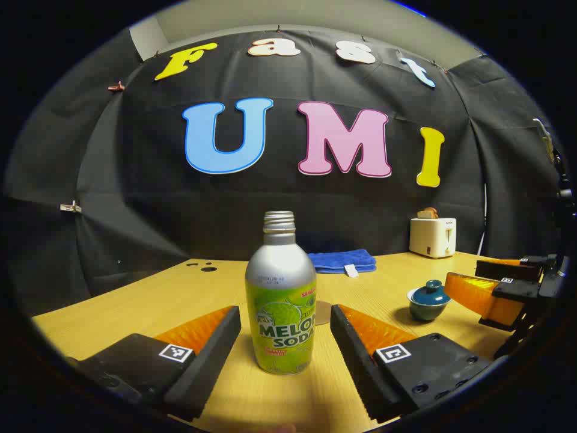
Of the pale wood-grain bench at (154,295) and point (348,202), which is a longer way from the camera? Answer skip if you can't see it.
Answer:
That would be point (348,202).
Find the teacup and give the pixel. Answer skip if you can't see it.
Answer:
(428,300)
